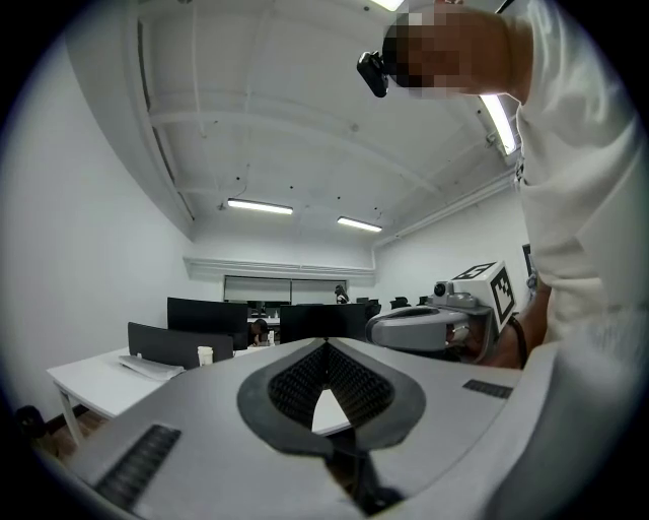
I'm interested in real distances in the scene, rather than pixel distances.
(1) Checking: how far is the spot at (457, 251) from the spot at (255, 181)? Round it.
Solution: 14 ft
(2) For the log: distance between the spot at (321, 143) and the spot at (308, 177)? Round it.
Solution: 2 ft
(3) which is nearer, the spot at (308, 177) or the spot at (259, 277)
Solution: The spot at (308, 177)
